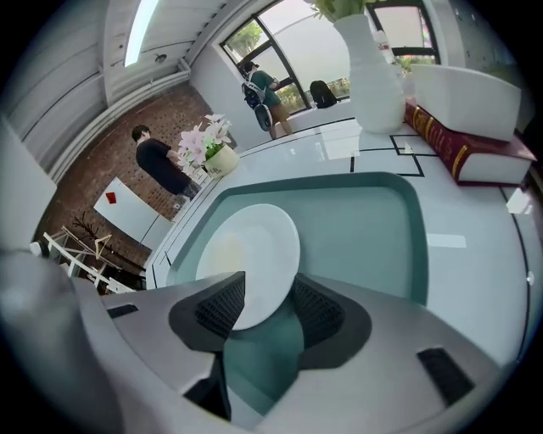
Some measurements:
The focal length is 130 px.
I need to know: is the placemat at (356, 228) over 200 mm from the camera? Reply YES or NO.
NO
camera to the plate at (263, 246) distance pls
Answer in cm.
13.8 cm
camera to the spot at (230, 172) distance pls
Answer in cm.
42.6 cm
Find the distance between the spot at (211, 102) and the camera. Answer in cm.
233.9 cm
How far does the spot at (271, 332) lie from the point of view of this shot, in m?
0.096 m
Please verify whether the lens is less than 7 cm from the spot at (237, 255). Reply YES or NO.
NO
